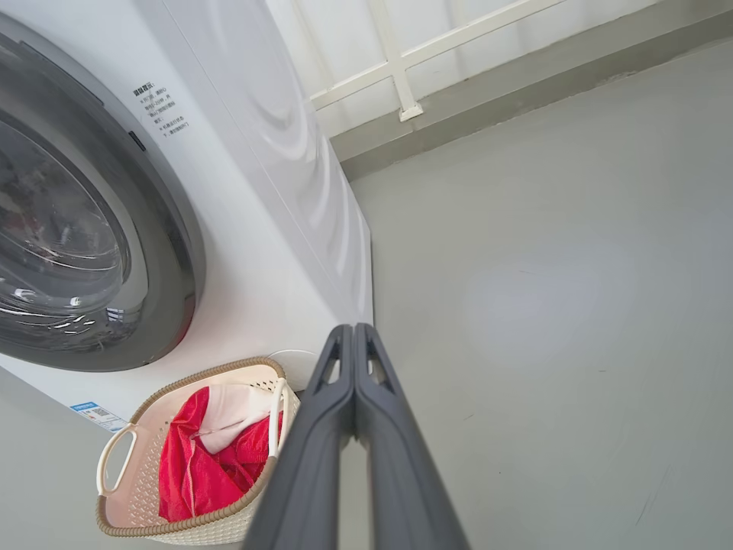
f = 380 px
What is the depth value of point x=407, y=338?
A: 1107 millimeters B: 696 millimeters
B: 696 millimeters
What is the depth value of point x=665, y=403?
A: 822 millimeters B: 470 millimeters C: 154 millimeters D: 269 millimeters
B: 470 millimeters
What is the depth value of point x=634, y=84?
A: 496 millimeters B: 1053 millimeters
B: 1053 millimeters
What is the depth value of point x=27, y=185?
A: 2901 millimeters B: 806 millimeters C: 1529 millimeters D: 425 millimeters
D: 425 millimeters
